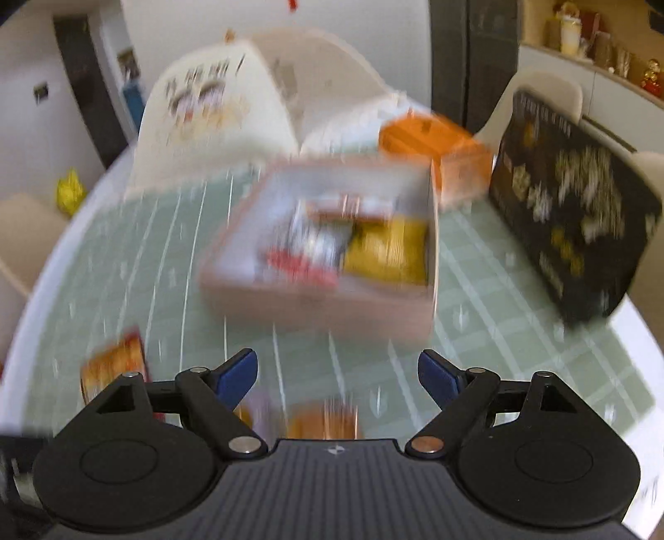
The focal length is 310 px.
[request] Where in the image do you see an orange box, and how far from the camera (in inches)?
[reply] (436,158), 13 in
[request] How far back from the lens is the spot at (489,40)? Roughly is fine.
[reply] Approximately 39 in
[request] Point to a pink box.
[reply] (328,299)
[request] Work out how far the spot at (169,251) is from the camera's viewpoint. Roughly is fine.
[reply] Approximately 15 in
